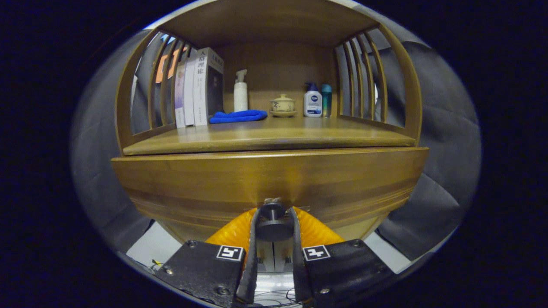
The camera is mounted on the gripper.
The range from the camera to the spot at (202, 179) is 12.7 cm.
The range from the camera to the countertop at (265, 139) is 14.2 cm.
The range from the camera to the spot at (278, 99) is 38.1 cm.
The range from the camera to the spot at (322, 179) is 13.4 cm.
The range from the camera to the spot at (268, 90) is 43.1 cm.
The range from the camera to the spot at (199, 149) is 13.3 cm.
